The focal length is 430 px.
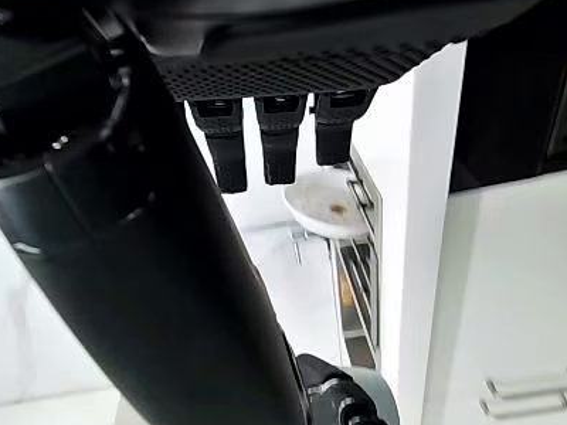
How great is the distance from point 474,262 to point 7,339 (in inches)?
36.51

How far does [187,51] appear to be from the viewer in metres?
0.061

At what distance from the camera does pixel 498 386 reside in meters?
0.666

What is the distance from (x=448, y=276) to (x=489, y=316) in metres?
0.104

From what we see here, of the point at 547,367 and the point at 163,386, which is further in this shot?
the point at 547,367

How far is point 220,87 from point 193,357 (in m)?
0.049

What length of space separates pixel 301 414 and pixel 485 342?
1.936 ft

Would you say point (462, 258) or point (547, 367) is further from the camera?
point (547, 367)

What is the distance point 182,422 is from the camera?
0.074 metres

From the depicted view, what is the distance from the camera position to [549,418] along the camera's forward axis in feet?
2.399

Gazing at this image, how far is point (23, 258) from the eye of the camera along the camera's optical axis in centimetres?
5.6

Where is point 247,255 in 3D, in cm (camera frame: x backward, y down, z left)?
(-7.6, 0.8, 0.7)

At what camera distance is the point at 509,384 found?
66.6cm

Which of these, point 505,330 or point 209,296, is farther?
point 505,330

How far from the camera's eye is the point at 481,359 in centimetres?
62.5

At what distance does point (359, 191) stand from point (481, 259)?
0.818ft

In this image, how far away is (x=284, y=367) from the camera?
3.34 inches

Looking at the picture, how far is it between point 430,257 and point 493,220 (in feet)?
0.247

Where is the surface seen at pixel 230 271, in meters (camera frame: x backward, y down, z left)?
(-0.068, 0.009, 0.009)

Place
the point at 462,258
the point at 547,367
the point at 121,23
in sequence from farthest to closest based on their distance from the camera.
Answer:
the point at 547,367
the point at 462,258
the point at 121,23

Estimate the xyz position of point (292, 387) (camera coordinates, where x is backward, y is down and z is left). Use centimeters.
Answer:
(-8.8, 3.7, -0.2)

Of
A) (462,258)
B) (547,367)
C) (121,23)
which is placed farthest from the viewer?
(547,367)

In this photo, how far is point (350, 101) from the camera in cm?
13.2
